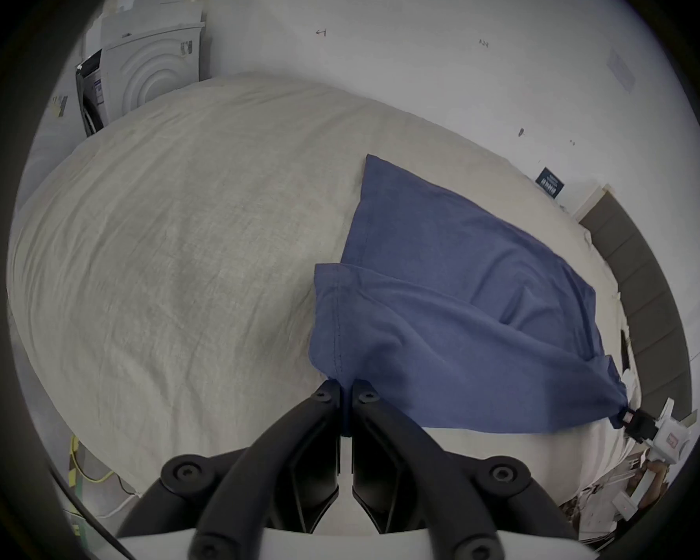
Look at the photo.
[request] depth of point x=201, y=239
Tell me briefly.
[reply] Maybe 18.9cm.
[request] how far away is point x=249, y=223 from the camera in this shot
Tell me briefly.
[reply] Its depth is about 21.3cm.
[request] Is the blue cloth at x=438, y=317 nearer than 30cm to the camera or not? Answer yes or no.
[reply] yes
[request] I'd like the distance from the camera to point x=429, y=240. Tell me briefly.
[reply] Around 26.0cm.
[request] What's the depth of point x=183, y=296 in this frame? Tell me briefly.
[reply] Maybe 15.7cm.
